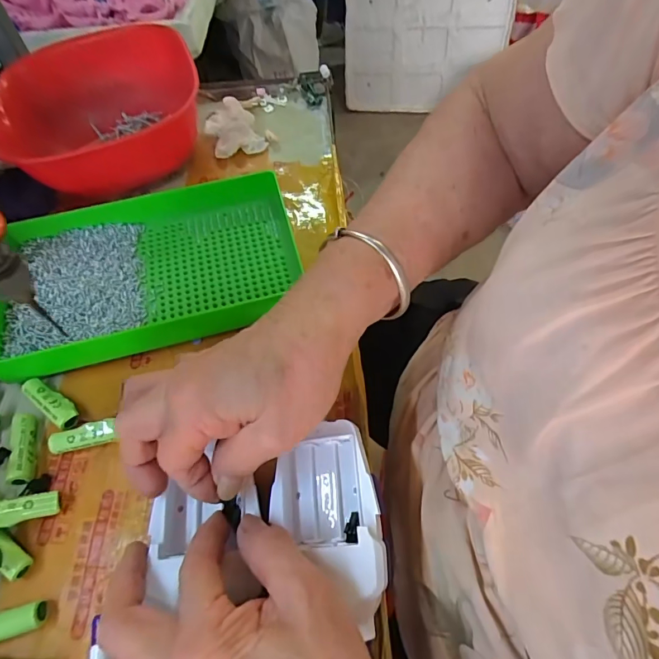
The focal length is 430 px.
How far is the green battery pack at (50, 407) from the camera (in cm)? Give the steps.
Opposite edges: (28, 379), (74, 426)
Physical size ≈ 4.8 cm
Apparent size = √((74 − 28)² + (426 − 379)²) = 66 px
Distance from the camera = focal length × physical size / apparent size = 430 × 4.8 / 66 = 31.3 cm
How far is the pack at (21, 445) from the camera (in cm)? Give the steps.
Opposite edges: (27, 413), (20, 485)
Physical size ≈ 4.9 cm
Apparent size = √((27 − 20)² + (485 − 413)²) = 72 px
Distance from the camera = focal length × physical size / apparent size = 430 × 4.9 / 72 = 29.3 cm
